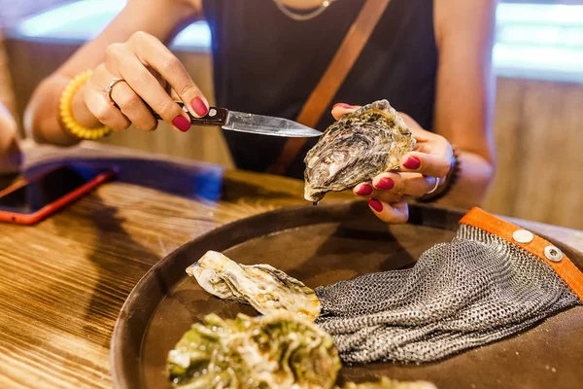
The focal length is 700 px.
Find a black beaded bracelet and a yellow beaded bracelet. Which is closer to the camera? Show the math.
Black beaded bracelet: at (448, 179), depth ≈ 64.2 cm
Yellow beaded bracelet: at (69, 115), depth ≈ 70.7 cm
Compare the depths: 64.2 < 70.7
Closer to the camera: black beaded bracelet
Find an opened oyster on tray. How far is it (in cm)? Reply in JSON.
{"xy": [255, 285], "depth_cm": 47.8}
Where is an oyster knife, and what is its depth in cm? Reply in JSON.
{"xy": [250, 123], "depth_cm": 54.6}
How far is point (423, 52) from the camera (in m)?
0.74
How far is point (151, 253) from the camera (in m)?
0.59
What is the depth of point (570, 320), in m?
0.48
